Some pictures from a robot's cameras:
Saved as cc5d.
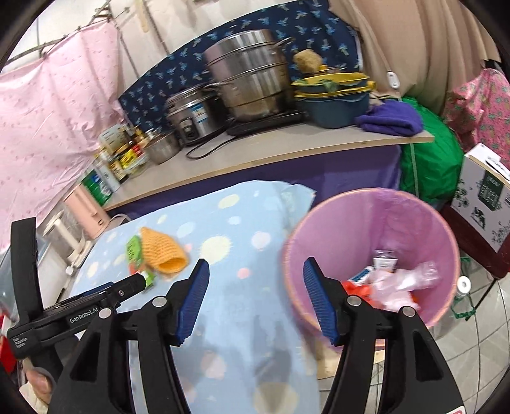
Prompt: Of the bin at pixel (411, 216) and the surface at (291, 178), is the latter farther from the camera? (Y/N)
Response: Y

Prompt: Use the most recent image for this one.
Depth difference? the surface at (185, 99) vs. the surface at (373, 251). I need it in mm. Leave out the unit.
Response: 363

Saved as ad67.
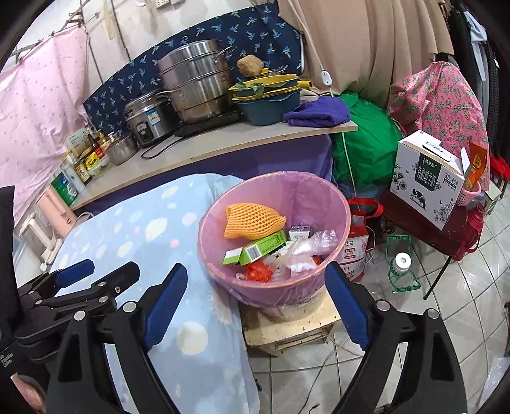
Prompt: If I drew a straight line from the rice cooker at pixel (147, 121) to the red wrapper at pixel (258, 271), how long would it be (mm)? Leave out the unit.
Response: 839

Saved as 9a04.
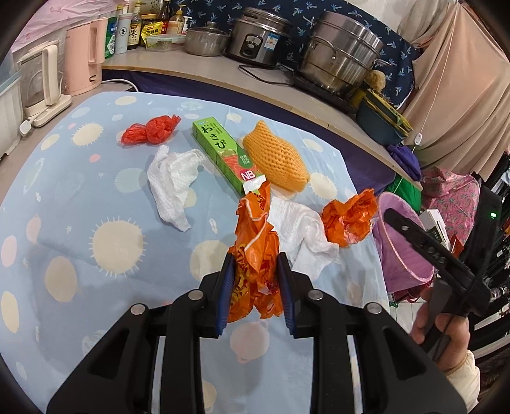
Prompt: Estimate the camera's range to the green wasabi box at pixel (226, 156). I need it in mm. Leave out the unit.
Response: 264

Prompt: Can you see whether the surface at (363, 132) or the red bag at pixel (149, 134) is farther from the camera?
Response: surface at (363, 132)

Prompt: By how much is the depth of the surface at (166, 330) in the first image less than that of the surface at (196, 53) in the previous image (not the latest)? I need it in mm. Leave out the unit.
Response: 438

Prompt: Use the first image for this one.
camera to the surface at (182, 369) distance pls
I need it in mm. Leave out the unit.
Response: 187

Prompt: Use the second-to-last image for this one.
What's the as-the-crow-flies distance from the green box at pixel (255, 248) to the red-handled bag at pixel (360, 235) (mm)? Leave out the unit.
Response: 581

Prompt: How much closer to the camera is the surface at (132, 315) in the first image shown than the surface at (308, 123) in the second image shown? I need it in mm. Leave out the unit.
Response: 434

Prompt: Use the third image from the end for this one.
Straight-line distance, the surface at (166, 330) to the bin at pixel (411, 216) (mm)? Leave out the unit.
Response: 346

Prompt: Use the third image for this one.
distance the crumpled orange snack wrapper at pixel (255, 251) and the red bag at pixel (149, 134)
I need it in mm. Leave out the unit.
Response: 251

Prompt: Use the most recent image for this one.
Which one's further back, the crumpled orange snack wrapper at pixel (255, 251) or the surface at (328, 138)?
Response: surface at (328, 138)

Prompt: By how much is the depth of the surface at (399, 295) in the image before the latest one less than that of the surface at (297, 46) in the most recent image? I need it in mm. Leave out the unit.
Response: 184

